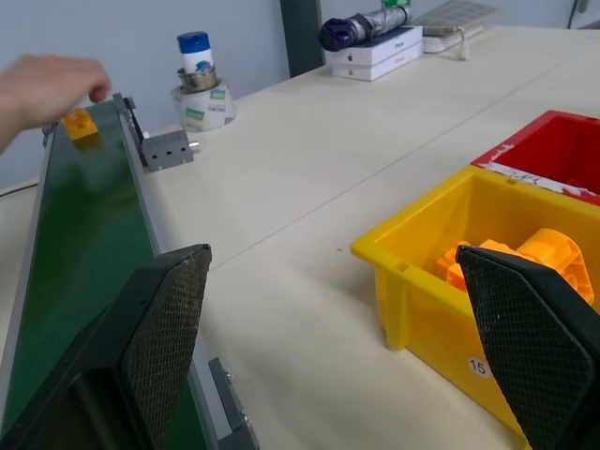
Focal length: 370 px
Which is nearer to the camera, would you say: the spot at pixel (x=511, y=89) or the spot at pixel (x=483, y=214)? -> the spot at pixel (x=483, y=214)
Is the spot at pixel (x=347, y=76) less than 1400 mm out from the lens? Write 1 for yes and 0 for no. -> 1
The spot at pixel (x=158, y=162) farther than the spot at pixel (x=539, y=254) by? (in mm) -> approximately 287 mm
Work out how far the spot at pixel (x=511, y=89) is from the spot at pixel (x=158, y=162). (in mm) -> approximately 523 mm
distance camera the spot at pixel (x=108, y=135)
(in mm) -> approximately 444 mm
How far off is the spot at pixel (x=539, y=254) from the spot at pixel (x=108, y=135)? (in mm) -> approximately 455 mm
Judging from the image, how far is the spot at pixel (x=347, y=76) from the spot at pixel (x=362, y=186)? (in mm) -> approximately 369 mm
